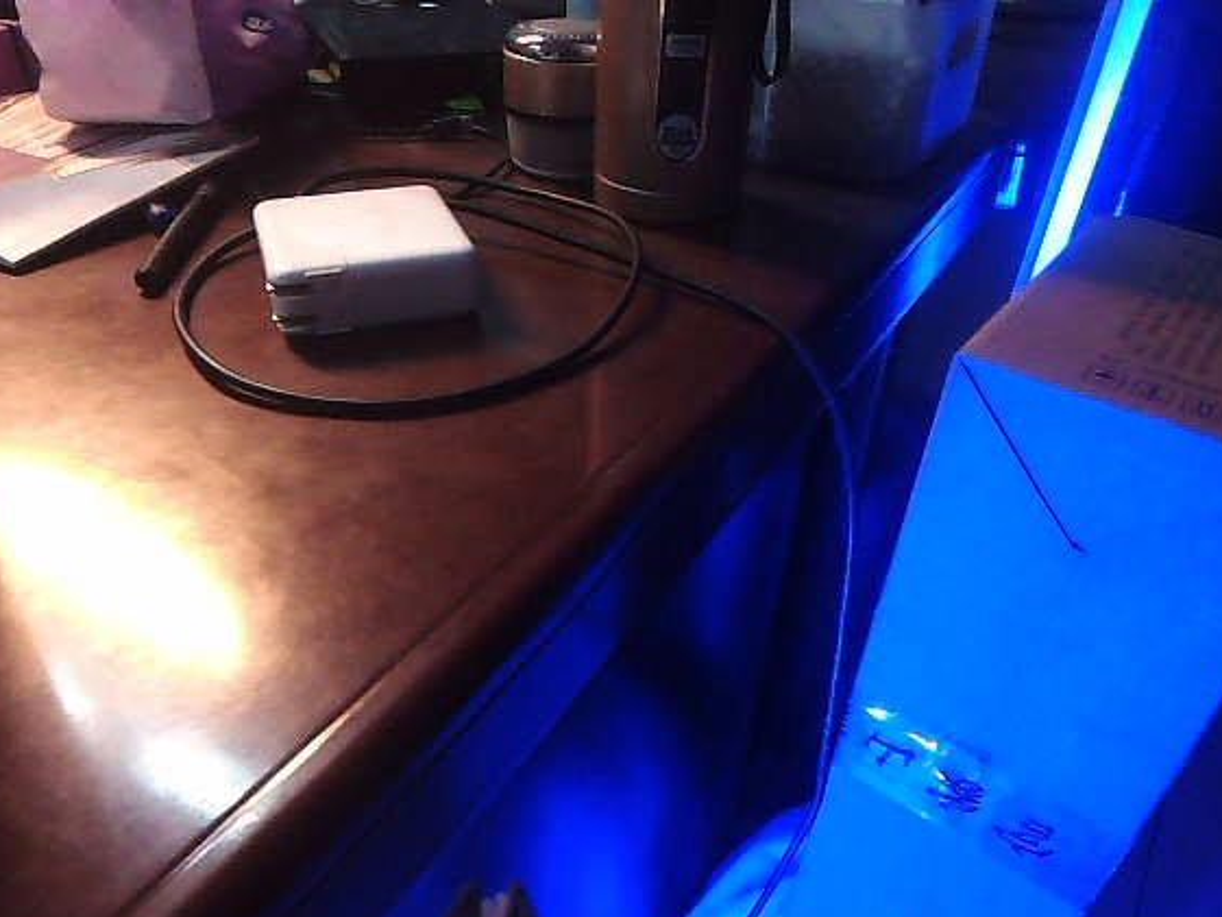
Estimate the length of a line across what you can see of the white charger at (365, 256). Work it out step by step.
Actual size ≈ 7.7 cm
Endpoints: (267, 271), (470, 242)
Apparent size = sqrt((470 - 267)^2 + (271 - 242)^2) = 205 px
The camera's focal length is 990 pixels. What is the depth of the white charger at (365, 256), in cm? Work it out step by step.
Distance = focal length * actual size / apparent size = 990 * 7.7 / 205 = 37.2 cm
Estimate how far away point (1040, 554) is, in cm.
33.5
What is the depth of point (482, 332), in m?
0.39
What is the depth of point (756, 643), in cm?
88.4
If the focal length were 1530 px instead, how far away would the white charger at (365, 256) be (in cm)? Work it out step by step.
Distance = focal length * actual size / apparent size = 1530 * 7.7 / 205 = 57.5 cm
